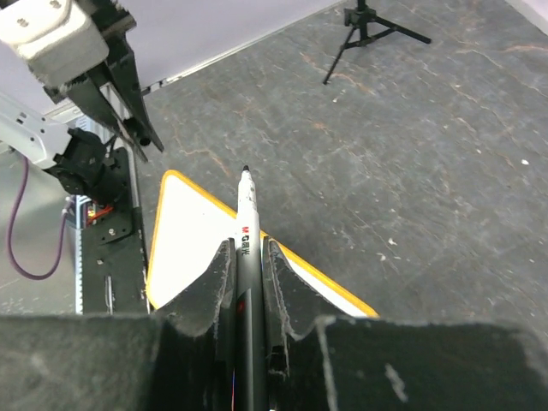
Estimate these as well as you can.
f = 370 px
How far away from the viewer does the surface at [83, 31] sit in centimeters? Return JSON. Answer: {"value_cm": 19.4}
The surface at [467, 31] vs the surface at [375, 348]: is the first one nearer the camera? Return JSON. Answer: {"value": false}
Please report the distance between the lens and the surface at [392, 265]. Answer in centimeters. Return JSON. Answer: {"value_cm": 48.1}
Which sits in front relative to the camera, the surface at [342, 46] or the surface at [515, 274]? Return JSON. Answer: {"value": "surface at [515, 274]"}
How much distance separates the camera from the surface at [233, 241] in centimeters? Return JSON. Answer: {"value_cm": 14.0}
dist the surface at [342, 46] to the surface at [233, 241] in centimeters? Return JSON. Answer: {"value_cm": 57.8}
